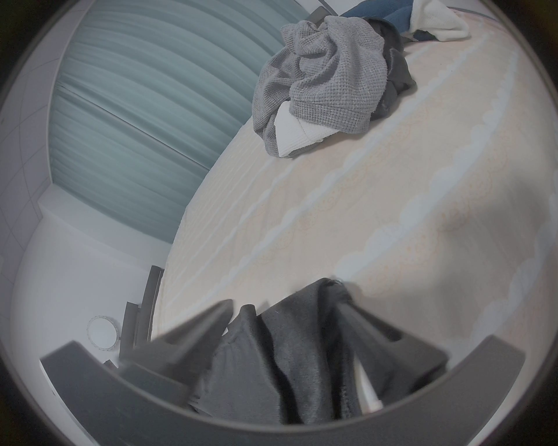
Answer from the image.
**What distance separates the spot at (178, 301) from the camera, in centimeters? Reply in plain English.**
The spot at (178, 301) lies at roughly 36.6 cm from the camera.

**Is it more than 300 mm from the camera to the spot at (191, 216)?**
yes

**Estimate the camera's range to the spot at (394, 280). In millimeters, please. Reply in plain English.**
The spot at (394, 280) lies at roughly 70 mm from the camera.

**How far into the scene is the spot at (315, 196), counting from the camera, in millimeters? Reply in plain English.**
Along the camera's viewing axis, the spot at (315, 196) is 145 mm out.

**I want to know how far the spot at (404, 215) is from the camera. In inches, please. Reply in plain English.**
The depth of the spot at (404, 215) is 3.1 in.

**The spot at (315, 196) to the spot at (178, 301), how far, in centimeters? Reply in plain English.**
The distance from the spot at (315, 196) to the spot at (178, 301) is 47.7 cm.

